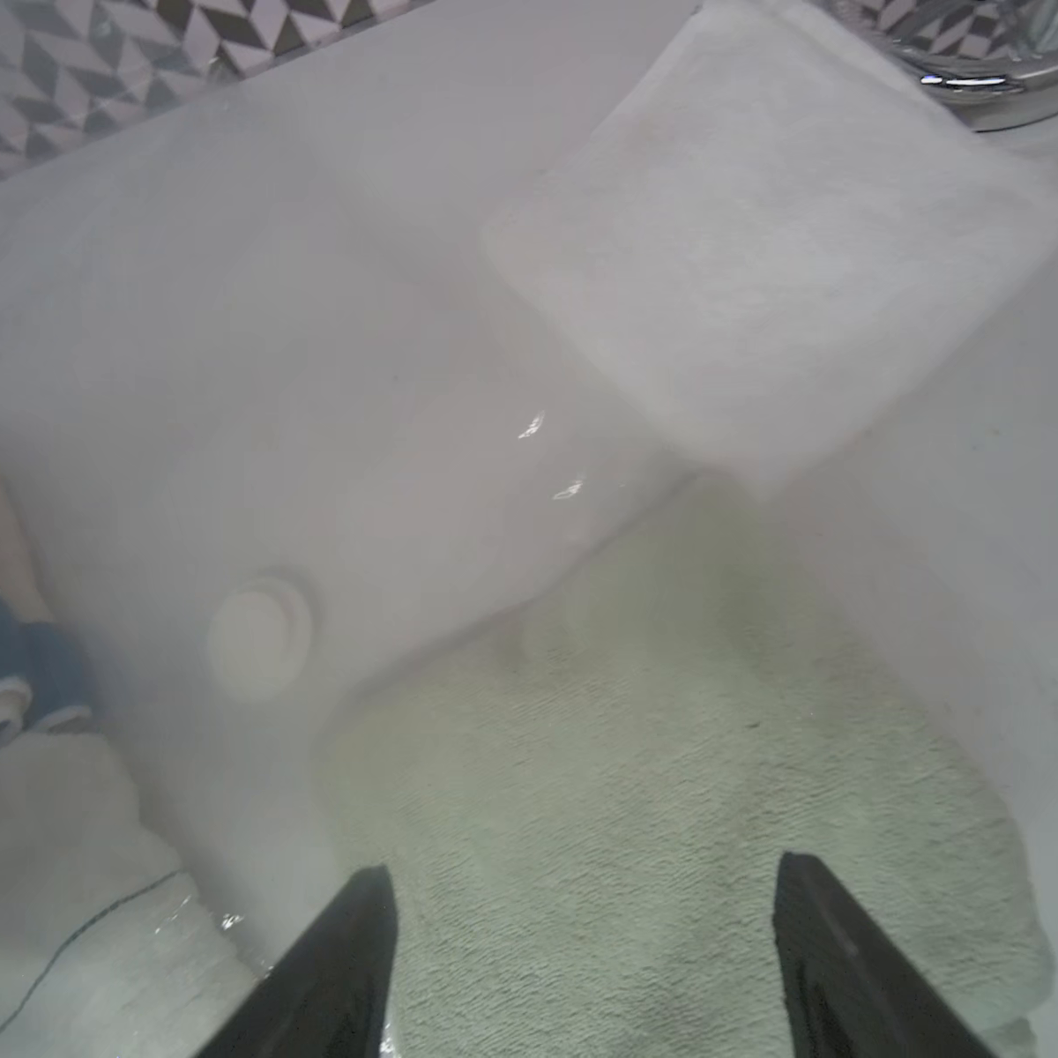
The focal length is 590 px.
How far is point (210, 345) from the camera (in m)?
0.32
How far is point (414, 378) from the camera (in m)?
0.28
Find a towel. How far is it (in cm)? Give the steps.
Pixel: (778, 236)
Edge pixels: (619, 388), (916, 90)
Apparent size = √((916 - 619)² + (388 - 90)²) = 421 px
Actual size ≈ 17.9 cm
Distance from the camera = focal length · actual size / apparent size = 590 · 17.9 / 421 = 25.1 cm
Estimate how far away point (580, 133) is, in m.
0.30
